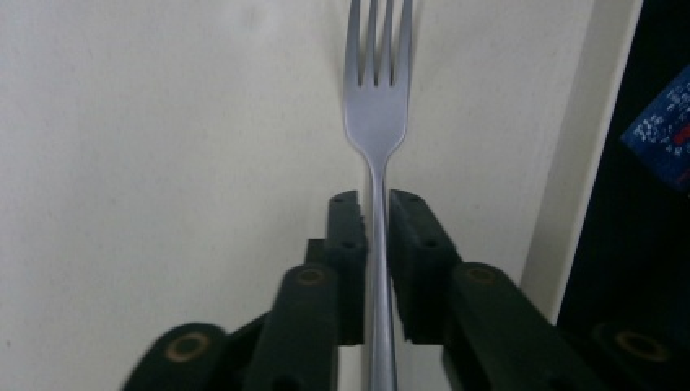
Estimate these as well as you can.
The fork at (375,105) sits 13.3 cm from the camera.
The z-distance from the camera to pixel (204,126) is 13.1 cm.
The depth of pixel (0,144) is 12.9 cm.
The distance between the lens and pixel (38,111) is 12.9 cm.
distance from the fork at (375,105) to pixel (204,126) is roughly 6.4 cm
